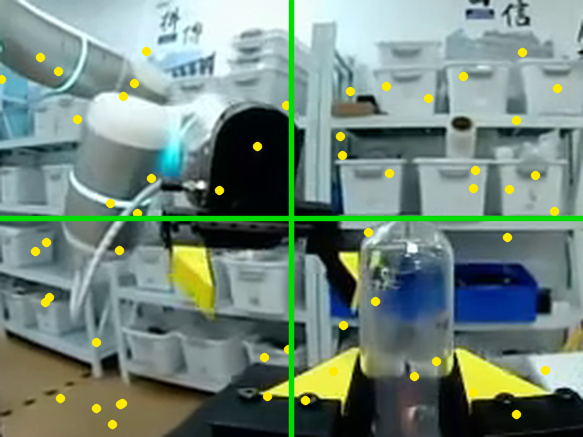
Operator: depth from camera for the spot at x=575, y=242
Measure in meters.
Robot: 1.9 m
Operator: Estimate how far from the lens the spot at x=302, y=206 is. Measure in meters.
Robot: 0.3 m
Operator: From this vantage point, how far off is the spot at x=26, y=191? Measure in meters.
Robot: 2.8 m
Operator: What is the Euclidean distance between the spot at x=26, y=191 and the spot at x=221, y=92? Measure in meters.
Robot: 1.8 m
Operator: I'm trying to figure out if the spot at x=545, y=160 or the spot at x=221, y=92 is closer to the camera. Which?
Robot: the spot at x=545, y=160
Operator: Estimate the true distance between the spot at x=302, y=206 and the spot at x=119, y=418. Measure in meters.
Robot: 2.1 m
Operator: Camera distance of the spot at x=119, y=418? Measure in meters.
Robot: 1.9 m
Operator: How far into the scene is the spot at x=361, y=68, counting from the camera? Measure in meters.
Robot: 2.3 m
